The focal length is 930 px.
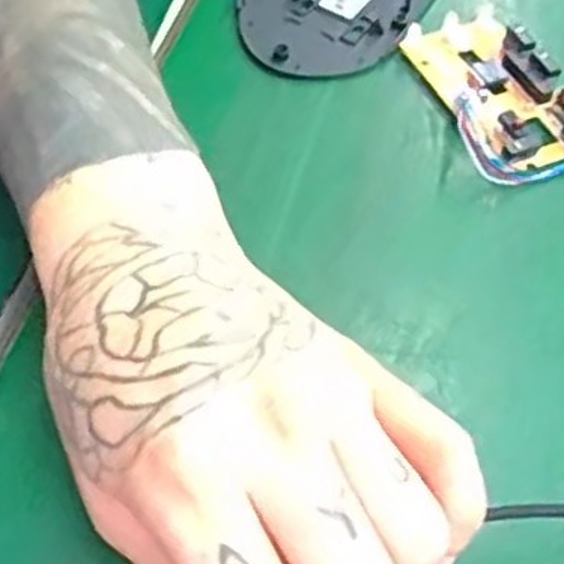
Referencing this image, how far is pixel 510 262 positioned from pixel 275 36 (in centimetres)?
13.7

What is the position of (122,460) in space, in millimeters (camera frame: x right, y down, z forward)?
(-35, 40, 204)

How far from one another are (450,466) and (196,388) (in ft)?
0.205

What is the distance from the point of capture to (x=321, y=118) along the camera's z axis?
361mm

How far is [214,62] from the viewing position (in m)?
0.374

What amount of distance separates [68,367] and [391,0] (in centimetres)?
24.3

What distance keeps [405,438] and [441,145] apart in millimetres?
167

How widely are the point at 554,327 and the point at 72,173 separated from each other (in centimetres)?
16.4

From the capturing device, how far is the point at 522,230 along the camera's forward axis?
1.096 feet

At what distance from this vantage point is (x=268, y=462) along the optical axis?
199 mm

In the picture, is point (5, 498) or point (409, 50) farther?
point (409, 50)

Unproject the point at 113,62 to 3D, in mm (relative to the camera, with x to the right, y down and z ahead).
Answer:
(-52, -67, 282)

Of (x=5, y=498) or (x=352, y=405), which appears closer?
(x=352, y=405)

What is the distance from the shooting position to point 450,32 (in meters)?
0.383

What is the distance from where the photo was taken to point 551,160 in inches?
13.73

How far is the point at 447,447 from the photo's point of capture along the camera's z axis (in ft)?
0.717

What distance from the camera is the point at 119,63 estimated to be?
0.283 m

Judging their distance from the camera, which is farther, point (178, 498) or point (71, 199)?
point (71, 199)

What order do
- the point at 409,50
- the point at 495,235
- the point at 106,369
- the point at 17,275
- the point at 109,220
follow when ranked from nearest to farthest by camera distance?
the point at 106,369
the point at 109,220
the point at 17,275
the point at 495,235
the point at 409,50

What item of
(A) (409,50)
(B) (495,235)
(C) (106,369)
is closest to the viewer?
(C) (106,369)

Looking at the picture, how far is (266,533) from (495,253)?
0.534ft

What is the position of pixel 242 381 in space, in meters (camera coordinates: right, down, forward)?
(-0.009, 0.022, 0.205)

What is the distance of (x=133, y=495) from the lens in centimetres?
20.5
